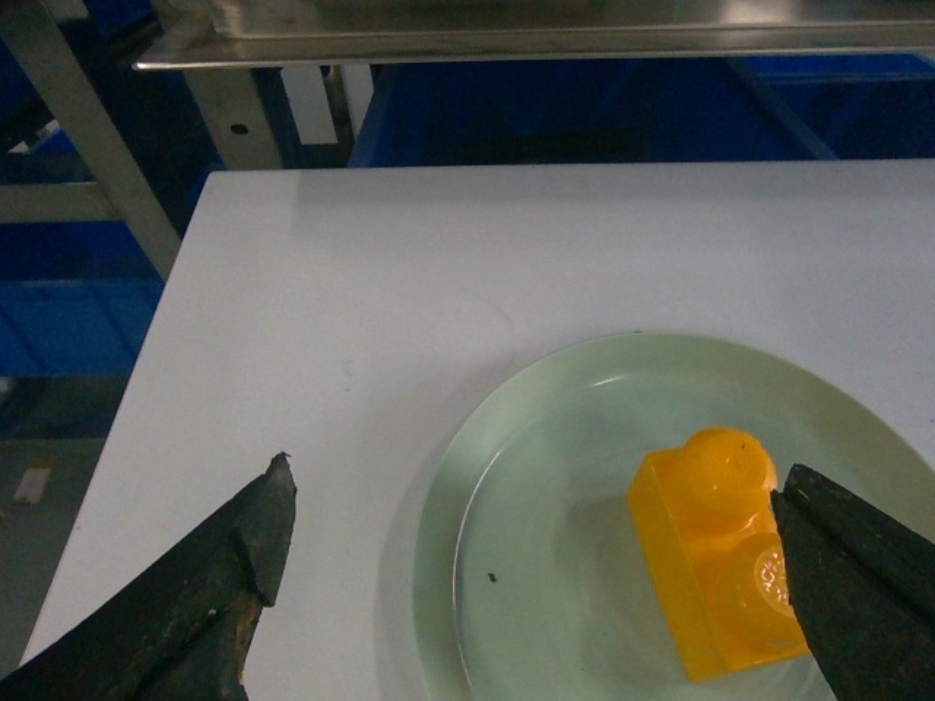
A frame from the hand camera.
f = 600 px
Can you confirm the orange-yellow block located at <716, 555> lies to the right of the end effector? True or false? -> true
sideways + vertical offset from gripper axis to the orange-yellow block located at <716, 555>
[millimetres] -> right 54, then down 54
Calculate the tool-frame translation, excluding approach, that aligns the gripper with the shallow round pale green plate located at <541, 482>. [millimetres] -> right 13, then down 78
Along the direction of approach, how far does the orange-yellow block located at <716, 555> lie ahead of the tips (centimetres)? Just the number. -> 3.6
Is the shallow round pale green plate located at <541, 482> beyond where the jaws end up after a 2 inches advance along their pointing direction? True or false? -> true
